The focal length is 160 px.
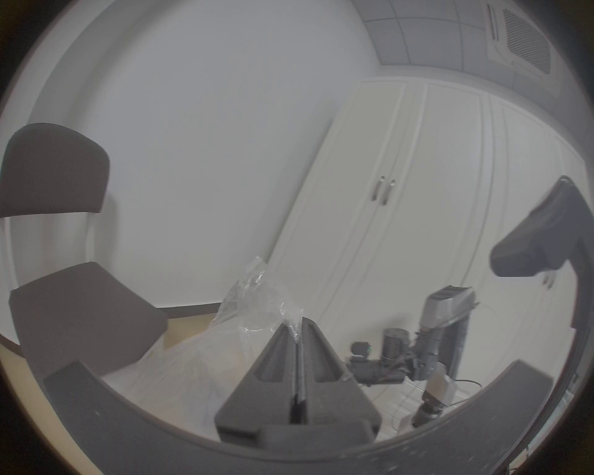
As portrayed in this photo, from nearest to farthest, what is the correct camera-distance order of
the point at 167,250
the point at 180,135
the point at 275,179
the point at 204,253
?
the point at 180,135 → the point at 167,250 → the point at 204,253 → the point at 275,179

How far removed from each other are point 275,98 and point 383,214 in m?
0.79

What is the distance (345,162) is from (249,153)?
0.47 metres

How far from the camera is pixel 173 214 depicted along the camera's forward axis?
0.59m

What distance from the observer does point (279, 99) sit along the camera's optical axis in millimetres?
692

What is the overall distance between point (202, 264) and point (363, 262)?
0.80 meters

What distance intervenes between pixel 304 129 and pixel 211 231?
842 millimetres

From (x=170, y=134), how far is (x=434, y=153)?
103.3 cm

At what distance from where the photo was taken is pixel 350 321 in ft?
1.87

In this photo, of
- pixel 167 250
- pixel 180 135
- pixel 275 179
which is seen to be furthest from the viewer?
pixel 275 179

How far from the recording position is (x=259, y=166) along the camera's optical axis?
81.2 centimetres

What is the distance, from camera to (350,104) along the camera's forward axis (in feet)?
2.33

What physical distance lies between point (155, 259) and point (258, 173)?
2.241 feet

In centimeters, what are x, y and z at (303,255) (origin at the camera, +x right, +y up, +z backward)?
(3.2, -8.3, -74.3)

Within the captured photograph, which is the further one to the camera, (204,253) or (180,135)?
(204,253)

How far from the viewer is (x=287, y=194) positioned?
3.464 ft

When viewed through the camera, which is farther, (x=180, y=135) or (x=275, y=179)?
(x=275, y=179)

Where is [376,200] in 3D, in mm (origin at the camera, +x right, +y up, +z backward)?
(321, 147, -586)

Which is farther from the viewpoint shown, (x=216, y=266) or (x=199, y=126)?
(x=216, y=266)

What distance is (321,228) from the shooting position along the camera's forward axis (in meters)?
0.71

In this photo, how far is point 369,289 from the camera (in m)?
0.55

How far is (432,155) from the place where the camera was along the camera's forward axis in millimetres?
467

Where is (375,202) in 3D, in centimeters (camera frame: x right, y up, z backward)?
(31.4, 14.1, -59.0)
